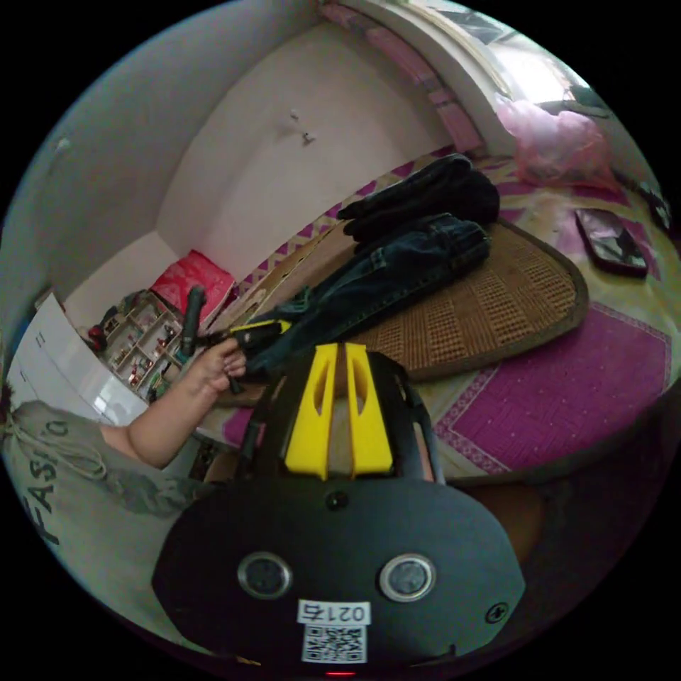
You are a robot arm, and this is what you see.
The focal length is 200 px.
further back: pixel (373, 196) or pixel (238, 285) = Pixel (238, 285)
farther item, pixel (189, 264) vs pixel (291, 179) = Pixel (189, 264)
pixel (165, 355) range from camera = 237 centimetres
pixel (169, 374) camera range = 232 centimetres
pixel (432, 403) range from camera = 20 centimetres
